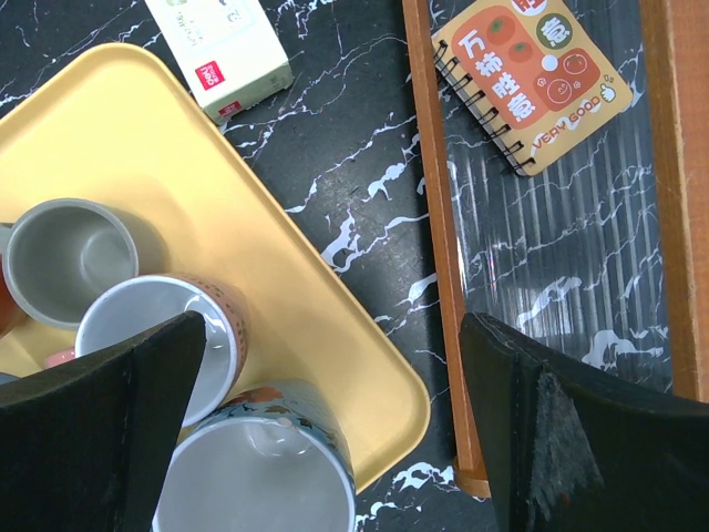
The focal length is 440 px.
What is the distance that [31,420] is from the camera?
0.216 ft

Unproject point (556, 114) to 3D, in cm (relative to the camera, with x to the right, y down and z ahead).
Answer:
(12.0, -9.3, 25.8)

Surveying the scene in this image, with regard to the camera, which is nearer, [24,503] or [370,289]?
[24,503]

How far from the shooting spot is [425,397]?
0.272m

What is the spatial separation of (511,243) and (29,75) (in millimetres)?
314

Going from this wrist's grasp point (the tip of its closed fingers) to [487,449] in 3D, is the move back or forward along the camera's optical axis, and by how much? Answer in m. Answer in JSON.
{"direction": "back", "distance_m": 0.028}

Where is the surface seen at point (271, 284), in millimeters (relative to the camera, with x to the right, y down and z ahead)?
(-52, 9, 272)

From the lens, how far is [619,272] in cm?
28.4

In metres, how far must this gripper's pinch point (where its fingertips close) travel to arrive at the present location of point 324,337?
0.129

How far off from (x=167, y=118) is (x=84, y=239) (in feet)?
0.286

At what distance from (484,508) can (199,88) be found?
31.4 cm

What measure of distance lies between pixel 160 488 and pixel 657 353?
308 mm

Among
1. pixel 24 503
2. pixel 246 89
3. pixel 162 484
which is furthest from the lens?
pixel 246 89

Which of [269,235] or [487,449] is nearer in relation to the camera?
[487,449]

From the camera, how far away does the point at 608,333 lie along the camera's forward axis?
0.286 m

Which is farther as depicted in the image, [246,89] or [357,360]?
[357,360]

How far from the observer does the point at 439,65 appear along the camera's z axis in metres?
0.262

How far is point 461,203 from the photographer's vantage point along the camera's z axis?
27.7 cm

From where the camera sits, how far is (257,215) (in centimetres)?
26.9

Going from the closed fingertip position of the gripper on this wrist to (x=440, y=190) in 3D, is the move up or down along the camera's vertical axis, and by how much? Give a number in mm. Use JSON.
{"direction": "up", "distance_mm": 62}

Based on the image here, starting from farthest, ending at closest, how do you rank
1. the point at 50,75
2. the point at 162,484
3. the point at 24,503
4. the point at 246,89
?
1. the point at 50,75
2. the point at 246,89
3. the point at 162,484
4. the point at 24,503

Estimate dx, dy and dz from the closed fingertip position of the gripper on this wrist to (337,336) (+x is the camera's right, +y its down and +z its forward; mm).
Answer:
(-3, 25, 127)

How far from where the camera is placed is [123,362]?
0.310 feet

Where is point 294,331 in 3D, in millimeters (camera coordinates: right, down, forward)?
(-38, 39, 274)

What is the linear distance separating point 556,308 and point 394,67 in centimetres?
18.6

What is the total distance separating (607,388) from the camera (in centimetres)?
8.0

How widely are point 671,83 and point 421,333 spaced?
0.627 feet
